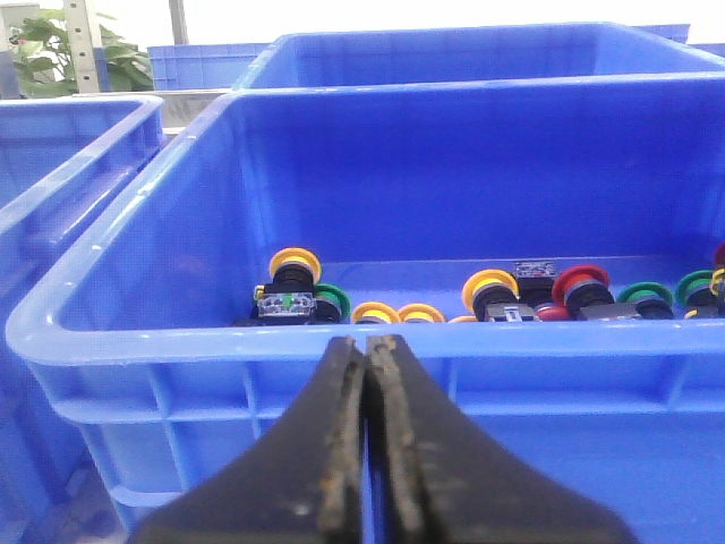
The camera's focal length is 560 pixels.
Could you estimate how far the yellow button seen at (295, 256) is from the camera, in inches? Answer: About 16.8 in.
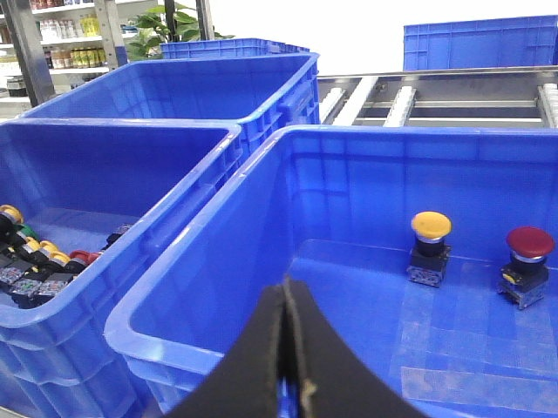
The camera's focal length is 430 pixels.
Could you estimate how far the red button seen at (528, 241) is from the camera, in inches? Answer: About 14.9 in.
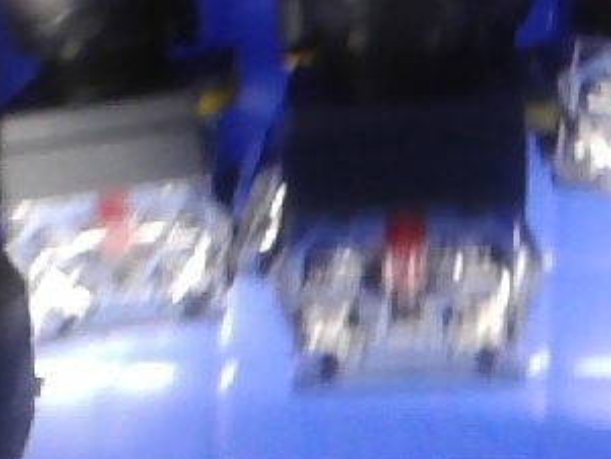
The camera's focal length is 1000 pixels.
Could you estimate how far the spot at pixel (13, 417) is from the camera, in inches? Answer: About 4.6 in.
